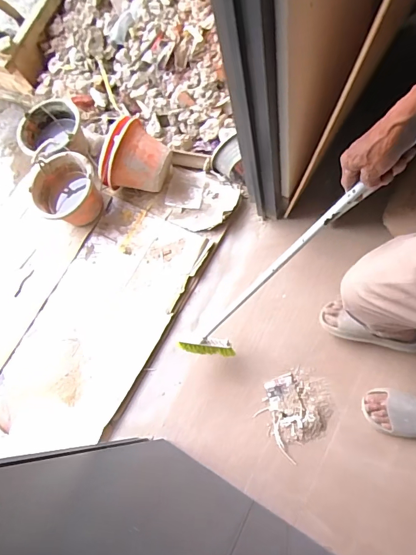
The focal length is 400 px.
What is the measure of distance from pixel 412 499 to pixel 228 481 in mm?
467

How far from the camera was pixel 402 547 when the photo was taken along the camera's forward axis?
96.0 centimetres

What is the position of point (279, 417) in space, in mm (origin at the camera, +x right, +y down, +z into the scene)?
(202, 397, 1109)

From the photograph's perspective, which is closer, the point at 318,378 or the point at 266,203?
the point at 318,378

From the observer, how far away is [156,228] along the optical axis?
1411mm

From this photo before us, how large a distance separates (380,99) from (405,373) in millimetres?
825

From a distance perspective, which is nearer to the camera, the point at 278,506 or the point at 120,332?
the point at 278,506

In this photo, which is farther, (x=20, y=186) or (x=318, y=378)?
(x=20, y=186)

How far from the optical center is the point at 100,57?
161.9 centimetres

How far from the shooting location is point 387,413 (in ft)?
3.41

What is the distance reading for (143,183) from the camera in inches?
54.71

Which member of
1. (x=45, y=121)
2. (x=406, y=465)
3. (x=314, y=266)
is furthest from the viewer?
(x=45, y=121)

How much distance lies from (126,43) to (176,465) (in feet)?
4.87

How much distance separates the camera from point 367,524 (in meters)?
1.00

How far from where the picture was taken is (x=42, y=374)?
50.88 inches

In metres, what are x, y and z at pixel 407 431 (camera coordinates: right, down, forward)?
(0.507, 0.394, 1.007)

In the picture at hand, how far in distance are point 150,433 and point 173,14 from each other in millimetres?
1427

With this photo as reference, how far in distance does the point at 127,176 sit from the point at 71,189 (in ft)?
1.06

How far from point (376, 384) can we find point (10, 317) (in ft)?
4.02

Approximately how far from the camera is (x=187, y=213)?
55.46 inches

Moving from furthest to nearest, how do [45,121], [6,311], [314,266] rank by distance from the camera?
[45,121]
[6,311]
[314,266]

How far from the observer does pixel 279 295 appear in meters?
1.24

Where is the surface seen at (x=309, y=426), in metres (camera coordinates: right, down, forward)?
(0.279, 0.413, 1.088)
